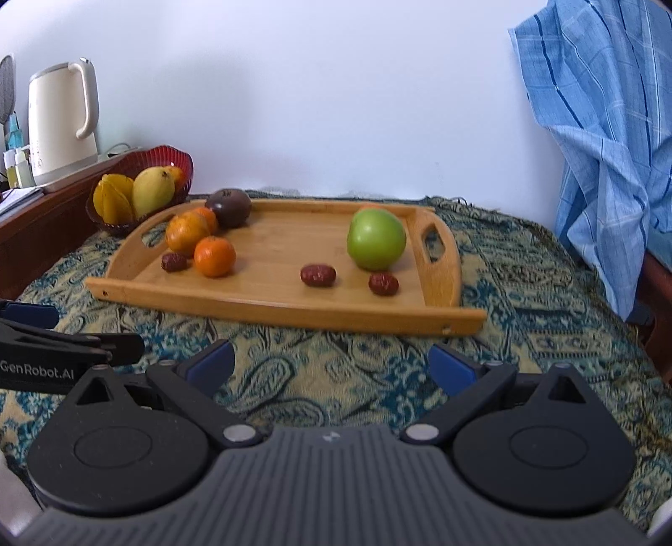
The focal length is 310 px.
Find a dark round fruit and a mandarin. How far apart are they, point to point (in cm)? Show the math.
Dark round fruit: at (229, 207), depth ≈ 38.8 cm
Mandarin: at (214, 256), depth ≈ 28.3 cm
Offset across the image ≈ 7.3 cm
Depth offset = 38.8 − 28.3 = 10.5 cm
Total distance = √(offset across the image² + depth offset²) = √(7.3² + 10.5²) = 12.8 cm
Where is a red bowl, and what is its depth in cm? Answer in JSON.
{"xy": [139, 162], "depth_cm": 53.5}
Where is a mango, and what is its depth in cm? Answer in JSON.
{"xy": [152, 191], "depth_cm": 42.1}
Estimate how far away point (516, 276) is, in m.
0.317
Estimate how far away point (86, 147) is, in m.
0.455
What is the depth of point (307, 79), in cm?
54.7
